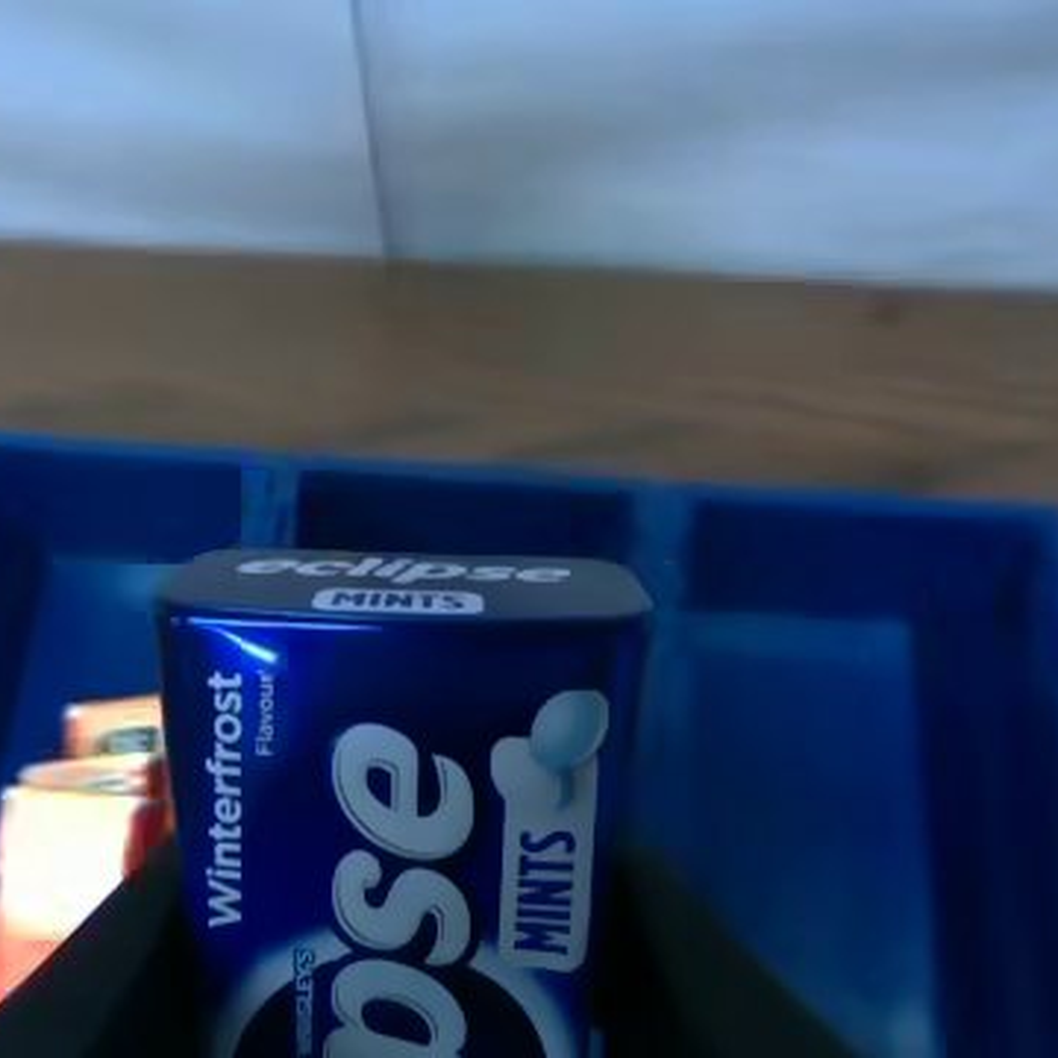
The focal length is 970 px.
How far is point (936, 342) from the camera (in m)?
0.36
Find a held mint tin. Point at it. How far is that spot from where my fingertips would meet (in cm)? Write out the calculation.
Where the fingertips would meet: at (427, 834), depth ≈ 9.9 cm
Held mint tin: at (395, 794), depth ≈ 6.6 cm
Forward = object depth - fingertip depth = 6.6 - 9.9 = -3.3 cm
Right of the fingertips ≈ -0.2 cm
Down from the fingertips ≈ -1.3 cm
Distance = √(forward² + right² + down²) = √((-3.3)² + (-0.2)² + (-1.3)²) = 3.6 cm
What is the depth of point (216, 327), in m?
0.38
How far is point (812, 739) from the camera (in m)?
0.30
